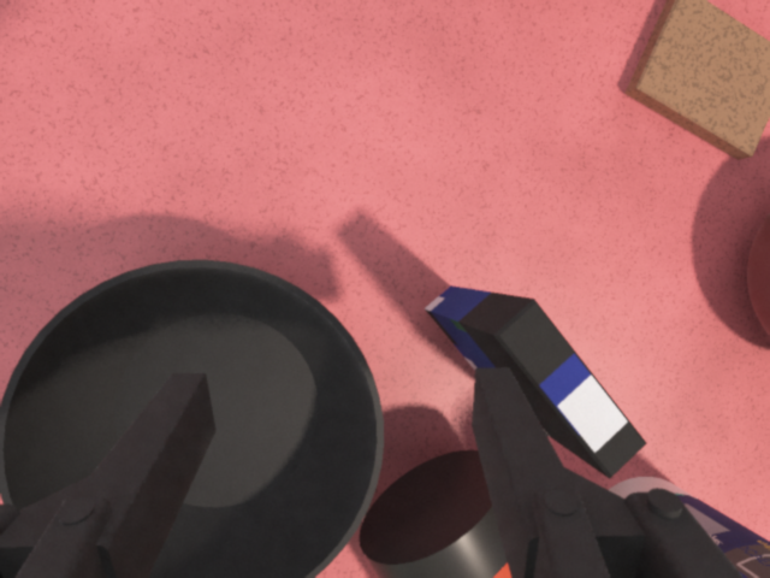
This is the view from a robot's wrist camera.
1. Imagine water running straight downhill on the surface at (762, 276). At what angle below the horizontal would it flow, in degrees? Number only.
73
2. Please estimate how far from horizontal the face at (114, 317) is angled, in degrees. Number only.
61
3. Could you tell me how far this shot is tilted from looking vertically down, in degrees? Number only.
10
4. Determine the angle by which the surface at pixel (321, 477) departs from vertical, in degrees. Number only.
36
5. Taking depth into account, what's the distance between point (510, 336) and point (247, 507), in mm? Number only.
109
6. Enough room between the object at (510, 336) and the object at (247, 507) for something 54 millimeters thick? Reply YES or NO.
NO.
